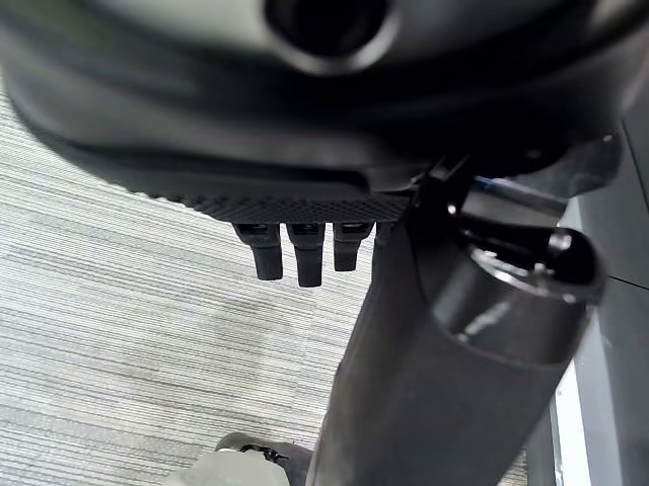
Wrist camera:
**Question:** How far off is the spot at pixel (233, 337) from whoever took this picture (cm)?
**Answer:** Looks like 60.2 cm.

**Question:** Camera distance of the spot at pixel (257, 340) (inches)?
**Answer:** Roughly 24.1 in.

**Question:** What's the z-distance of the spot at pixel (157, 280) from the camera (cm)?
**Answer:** It's 58.6 cm away.

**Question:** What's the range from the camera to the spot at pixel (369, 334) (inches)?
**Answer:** Depth: 3.1 in.

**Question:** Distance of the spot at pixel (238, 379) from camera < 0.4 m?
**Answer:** no

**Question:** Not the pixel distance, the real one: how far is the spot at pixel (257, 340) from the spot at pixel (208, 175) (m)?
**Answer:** About 0.600 m, straight-line.

